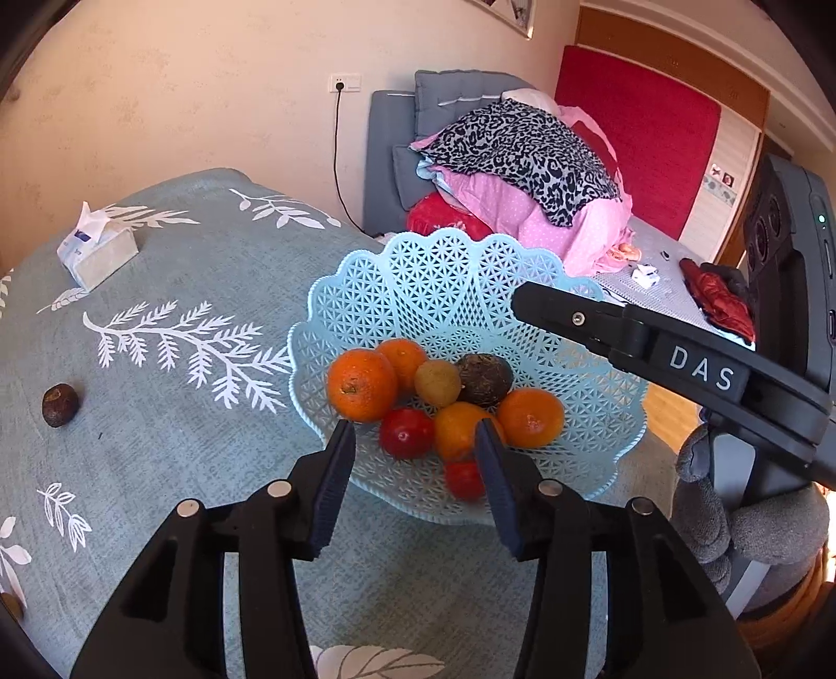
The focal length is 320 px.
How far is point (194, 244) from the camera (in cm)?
30.4
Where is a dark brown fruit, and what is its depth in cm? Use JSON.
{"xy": [486, 373], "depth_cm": 18.3}
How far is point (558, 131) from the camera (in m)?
1.145
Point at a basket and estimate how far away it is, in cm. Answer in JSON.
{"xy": [439, 291], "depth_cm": 25.6}
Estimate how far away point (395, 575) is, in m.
0.128
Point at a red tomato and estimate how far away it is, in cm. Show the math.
Location: (407, 430)
Endpoints: (379, 433), (434, 433)
Apparent size = 434 - 379 = 55 px
True size ≈ 2.8 cm
Depth = focal length · true size / apparent size = 320 · 2.8 / 55 = 16.3 cm
